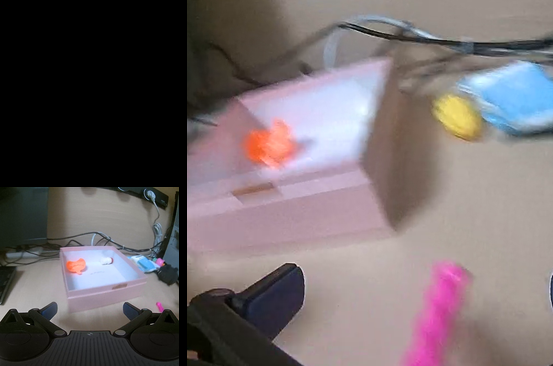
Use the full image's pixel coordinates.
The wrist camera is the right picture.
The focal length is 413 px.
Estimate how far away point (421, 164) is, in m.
0.361
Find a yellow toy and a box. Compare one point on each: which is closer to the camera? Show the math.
Yellow toy: at (457, 116), depth ≈ 36.9 cm
Box: at (289, 185), depth ≈ 27.2 cm
Comparison: 27.2 < 36.9
Answer: box
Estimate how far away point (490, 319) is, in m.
0.218
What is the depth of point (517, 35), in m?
0.454
